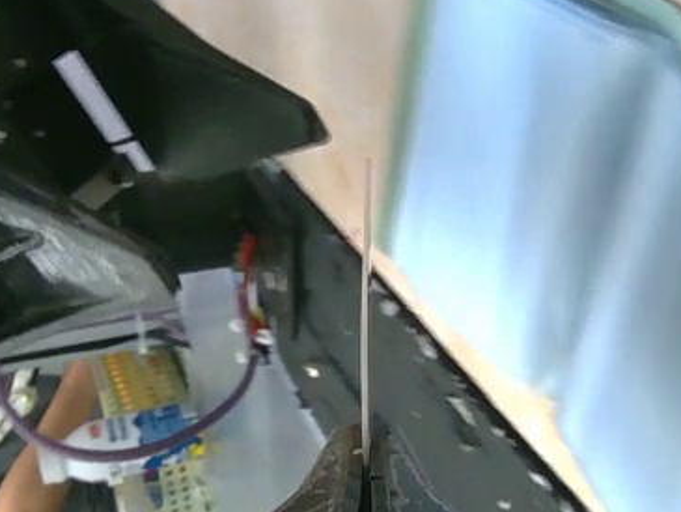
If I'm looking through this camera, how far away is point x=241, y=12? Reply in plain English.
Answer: Roughly 17.9 inches.
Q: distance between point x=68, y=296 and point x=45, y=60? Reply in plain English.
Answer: 3.5 inches or so.
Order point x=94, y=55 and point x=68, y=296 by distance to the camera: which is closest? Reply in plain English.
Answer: Point x=68, y=296 is in front.
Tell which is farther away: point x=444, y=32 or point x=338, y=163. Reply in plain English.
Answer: Point x=338, y=163 is farther.
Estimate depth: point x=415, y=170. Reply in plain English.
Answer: It's roughly 9.0 inches from the lens.
